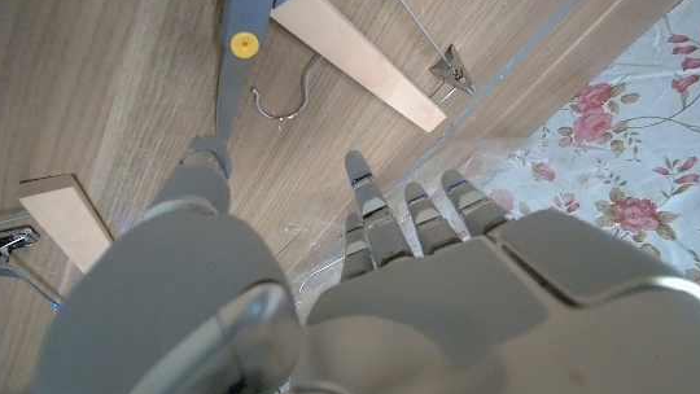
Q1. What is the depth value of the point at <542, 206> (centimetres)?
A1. Looks like 56.8 cm.

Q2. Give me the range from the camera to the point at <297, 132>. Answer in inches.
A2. About 10.9 in.

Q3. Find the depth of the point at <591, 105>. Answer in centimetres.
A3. 51.7 cm or so.

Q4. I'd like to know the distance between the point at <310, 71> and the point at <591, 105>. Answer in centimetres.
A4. The distance is about 55.9 cm.

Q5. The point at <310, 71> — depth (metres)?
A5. It's 0.226 m away.

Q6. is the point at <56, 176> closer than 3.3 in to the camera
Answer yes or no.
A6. no

